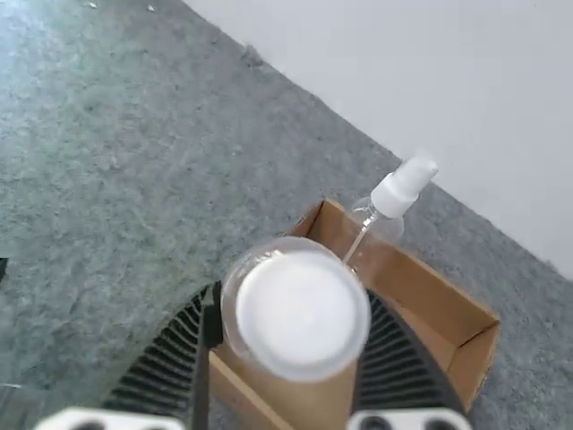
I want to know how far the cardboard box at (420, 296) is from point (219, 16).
I get 43.7 centimetres.

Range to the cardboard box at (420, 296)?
The depth is 31.2 centimetres.

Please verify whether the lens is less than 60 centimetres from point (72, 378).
Yes.

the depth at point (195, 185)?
The camera is 36.5 centimetres from point (195, 185).

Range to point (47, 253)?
Point (47, 253) sits about 29.4 centimetres away.

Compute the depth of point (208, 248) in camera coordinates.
About 32.7 centimetres from the camera.

